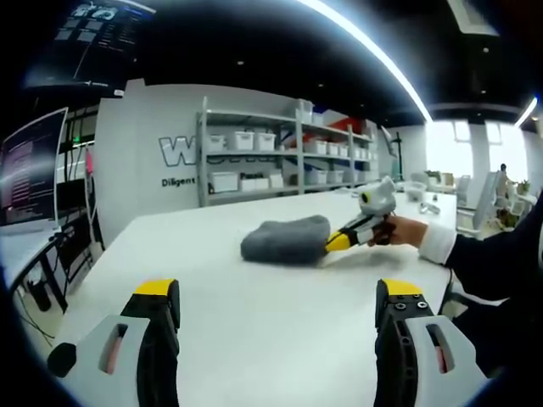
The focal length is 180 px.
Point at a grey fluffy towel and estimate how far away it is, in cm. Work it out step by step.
Location: (297, 242)
Edges: (241, 244), (327, 238)
Span in pixels = sqrt((327 - 241)**2 + (244 - 238)**2) = 86 px
Real span ~ 18.6 cm
Depth = focal length * real span / span in pixels = 180 * 18.6 / 86 = 38.9 cm
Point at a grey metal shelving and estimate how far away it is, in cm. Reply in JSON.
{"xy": [265, 123], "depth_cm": 282.4}
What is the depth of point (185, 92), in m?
2.277
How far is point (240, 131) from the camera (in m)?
2.838
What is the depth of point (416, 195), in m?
0.936
